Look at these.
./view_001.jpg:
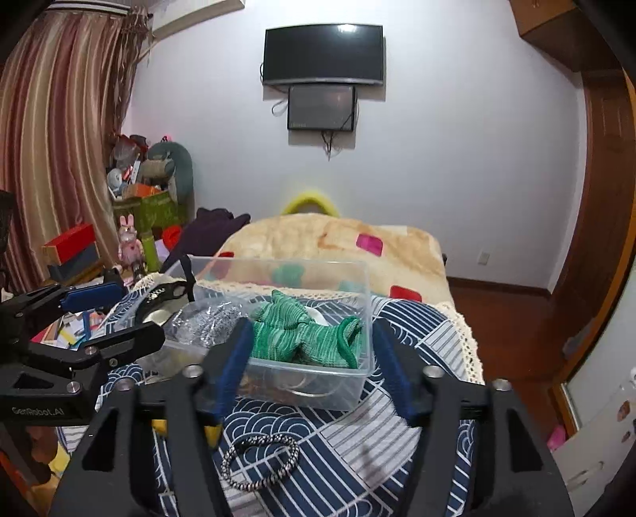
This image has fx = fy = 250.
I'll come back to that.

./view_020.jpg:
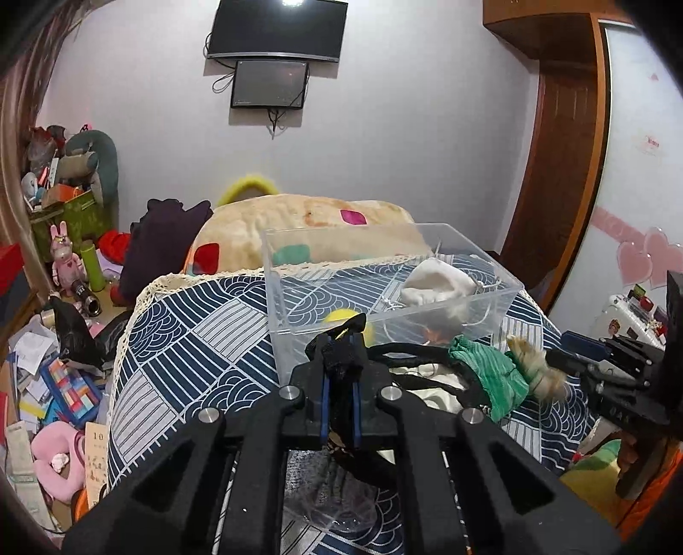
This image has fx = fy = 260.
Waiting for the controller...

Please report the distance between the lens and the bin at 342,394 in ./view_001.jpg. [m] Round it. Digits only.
0.18

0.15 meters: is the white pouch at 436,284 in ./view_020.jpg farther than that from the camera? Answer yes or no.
Yes.

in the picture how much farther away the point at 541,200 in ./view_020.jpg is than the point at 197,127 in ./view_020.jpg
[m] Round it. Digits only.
0.49

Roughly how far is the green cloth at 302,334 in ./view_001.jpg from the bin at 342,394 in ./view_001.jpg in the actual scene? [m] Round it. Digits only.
0.06

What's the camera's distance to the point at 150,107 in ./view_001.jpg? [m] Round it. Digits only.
1.37

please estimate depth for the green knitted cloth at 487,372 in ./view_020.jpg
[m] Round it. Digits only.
0.17

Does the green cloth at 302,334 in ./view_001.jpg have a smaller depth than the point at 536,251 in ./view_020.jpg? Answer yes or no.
Yes.

